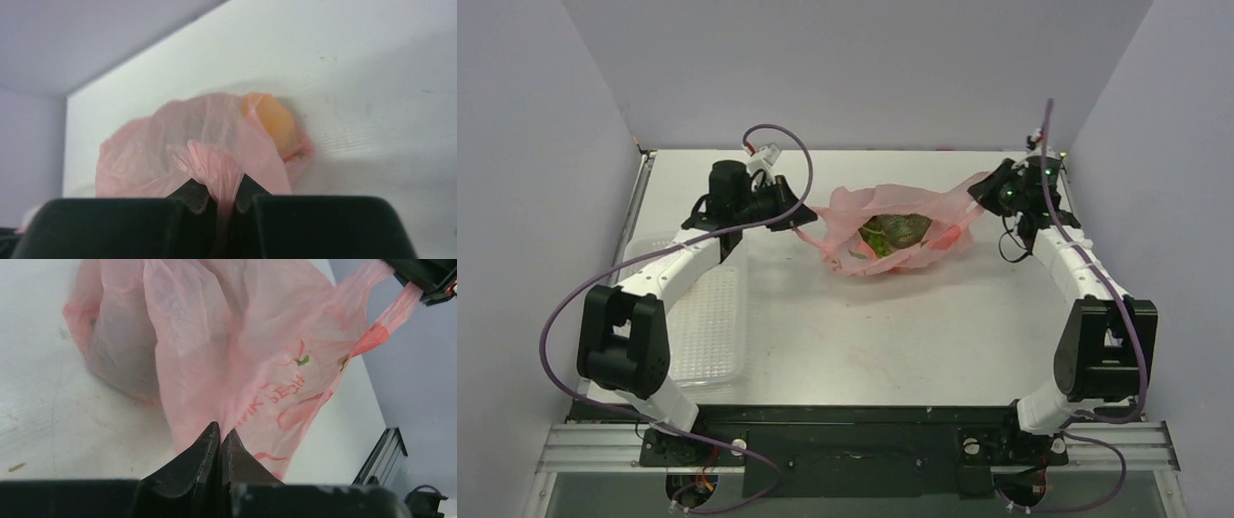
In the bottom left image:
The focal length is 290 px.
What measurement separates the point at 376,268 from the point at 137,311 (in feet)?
0.920

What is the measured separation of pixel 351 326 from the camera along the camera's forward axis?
0.332 metres

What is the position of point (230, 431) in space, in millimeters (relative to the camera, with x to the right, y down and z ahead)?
(1, 19, 128)

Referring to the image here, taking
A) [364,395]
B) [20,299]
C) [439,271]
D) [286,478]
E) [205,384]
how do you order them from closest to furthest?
[205,384] → [20,299] → [439,271] → [286,478] → [364,395]

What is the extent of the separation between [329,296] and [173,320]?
0.684ft

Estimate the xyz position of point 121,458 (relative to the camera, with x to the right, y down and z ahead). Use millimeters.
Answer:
(-112, 74, 298)

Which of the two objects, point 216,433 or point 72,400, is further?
point 72,400

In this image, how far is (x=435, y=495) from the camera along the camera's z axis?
1.678 feet

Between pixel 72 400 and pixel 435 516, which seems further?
pixel 435 516

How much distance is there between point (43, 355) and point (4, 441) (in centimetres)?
8.3

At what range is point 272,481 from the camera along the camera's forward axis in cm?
7.4

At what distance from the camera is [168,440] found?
33.6 centimetres

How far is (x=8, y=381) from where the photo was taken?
0.247m

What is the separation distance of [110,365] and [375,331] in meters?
0.303

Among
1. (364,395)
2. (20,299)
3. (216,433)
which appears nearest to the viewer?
(216,433)

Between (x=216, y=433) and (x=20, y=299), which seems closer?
(x=216, y=433)

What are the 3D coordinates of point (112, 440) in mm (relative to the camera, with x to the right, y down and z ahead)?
(-121, 54, 295)

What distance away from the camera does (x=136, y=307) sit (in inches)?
8.81

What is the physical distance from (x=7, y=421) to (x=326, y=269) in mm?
683

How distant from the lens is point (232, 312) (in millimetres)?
261

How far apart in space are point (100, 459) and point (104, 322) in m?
0.136

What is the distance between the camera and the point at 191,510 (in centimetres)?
6.0

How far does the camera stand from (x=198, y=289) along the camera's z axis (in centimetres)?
22.7
